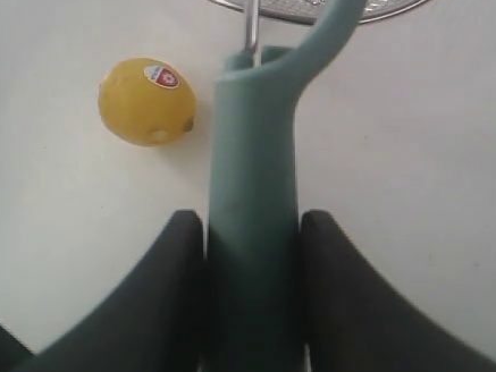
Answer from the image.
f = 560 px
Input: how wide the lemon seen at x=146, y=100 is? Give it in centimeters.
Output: 6.1 centimeters
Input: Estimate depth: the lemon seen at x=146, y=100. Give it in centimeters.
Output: 33.6 centimeters
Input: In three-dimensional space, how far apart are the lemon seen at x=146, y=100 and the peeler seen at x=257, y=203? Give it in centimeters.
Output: 23.6 centimeters
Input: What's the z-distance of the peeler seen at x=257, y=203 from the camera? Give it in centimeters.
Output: 10.9 centimeters
